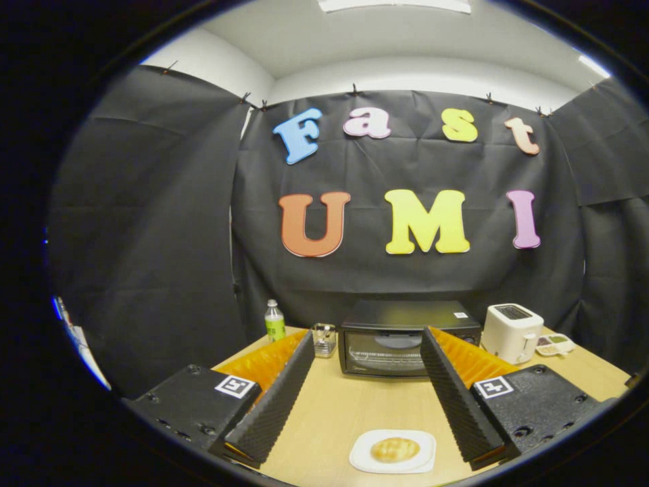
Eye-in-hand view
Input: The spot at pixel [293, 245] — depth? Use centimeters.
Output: 95.9 cm
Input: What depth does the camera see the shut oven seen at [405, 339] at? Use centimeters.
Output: 40.8 cm
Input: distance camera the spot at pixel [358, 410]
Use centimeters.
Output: 34.1 cm
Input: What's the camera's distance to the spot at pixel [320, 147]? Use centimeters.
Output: 100.3 cm
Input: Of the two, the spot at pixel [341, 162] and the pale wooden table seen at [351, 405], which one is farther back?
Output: the spot at pixel [341, 162]
